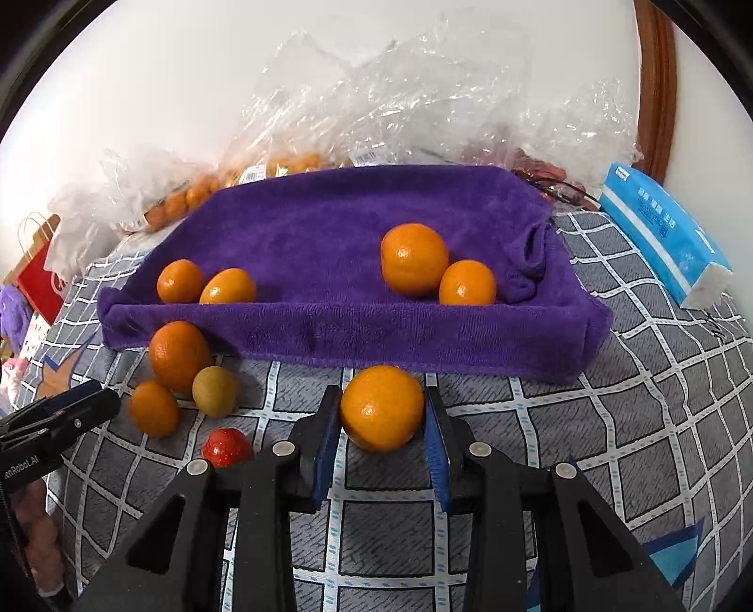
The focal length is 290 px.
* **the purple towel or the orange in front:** the orange
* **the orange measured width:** 3.0 cm
